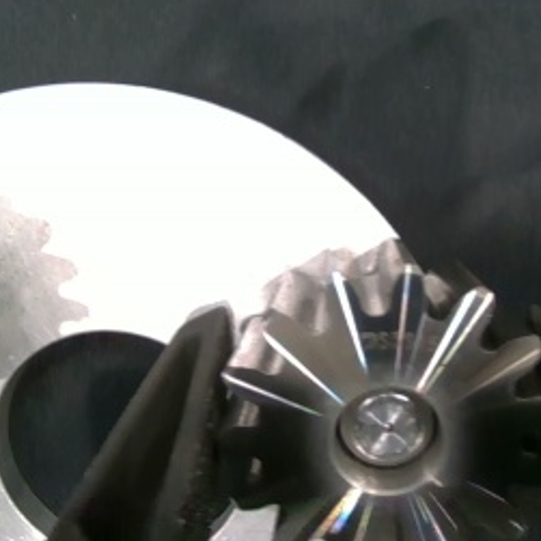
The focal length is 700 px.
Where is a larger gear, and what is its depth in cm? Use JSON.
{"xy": [391, 438], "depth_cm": 9.8}
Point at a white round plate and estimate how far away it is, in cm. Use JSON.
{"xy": [151, 188], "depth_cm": 11.9}
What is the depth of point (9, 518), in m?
0.14
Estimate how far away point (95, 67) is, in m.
0.12
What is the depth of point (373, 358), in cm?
9.7
